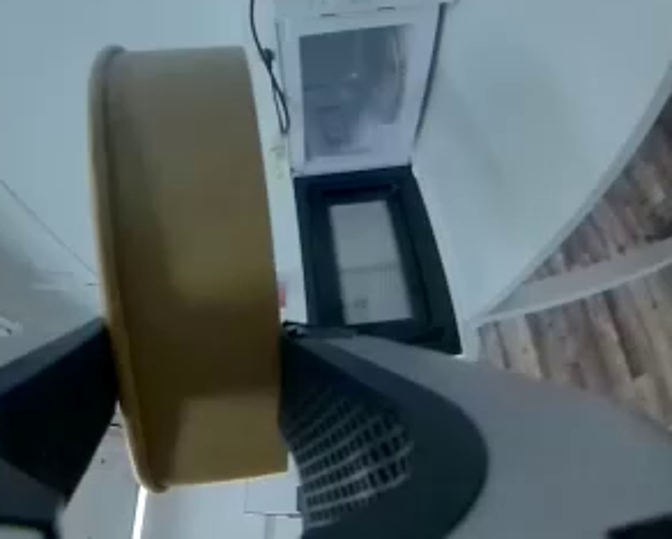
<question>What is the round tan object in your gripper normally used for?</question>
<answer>Holding food</answer>
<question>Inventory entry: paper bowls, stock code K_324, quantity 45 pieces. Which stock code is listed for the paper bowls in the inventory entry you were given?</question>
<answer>The stock code listed is K_324.</answer>
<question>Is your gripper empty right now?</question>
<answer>No, your gripper is holding something.</answer>
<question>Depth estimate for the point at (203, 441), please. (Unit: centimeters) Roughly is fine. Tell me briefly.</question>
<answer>The distance between the lens and the point at (203, 441) is 11 cm.</answer>
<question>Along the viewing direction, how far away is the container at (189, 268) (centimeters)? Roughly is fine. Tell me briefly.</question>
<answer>The container at (189, 268) lies at roughly 10 cm from the camera.</answer>
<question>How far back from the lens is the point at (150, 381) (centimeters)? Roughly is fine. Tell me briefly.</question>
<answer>From where the picture was taken, the point at (150, 381) is about 10 cm away.</answer>
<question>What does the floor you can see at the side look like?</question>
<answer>Brown wood planks</answer>
